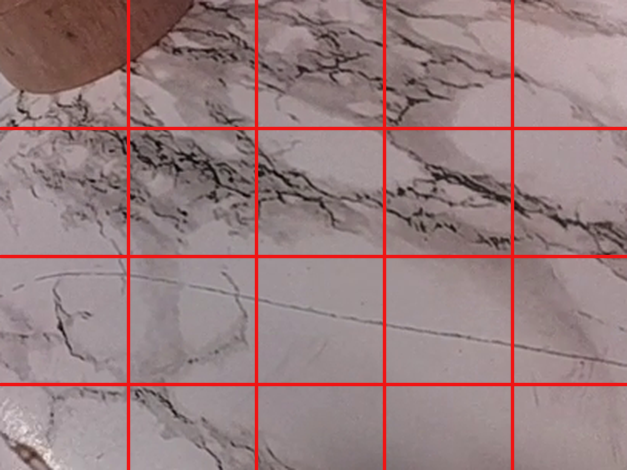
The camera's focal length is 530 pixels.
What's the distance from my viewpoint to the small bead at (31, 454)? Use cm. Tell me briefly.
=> About 13.8 cm.
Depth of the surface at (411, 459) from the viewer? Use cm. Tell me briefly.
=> Estimated at 12.5 cm.
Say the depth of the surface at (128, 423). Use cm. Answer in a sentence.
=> It's roughly 13.9 cm from the lens.
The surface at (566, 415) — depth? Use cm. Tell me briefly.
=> Roughly 12.4 cm from the viewpoint.
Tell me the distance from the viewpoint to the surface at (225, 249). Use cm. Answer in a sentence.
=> The depth is 15.8 cm.
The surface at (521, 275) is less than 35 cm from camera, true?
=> yes
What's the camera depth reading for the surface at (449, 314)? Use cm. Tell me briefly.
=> Depth: 14.0 cm.
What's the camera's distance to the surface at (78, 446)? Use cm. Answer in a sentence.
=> I'd estimate 13.8 cm.
